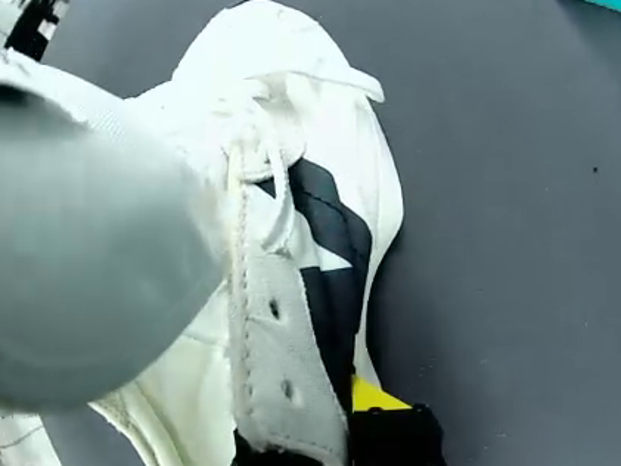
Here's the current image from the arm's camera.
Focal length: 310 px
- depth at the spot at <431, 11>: 166 millimetres.
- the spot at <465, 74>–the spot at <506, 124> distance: 40 millimetres.
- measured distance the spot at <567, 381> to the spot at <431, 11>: 260 millimetres.
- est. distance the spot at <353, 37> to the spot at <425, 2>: 66 millimetres.
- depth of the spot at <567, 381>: 120 millimetres.
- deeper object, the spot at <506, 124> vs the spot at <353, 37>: The spot at <353, 37>.
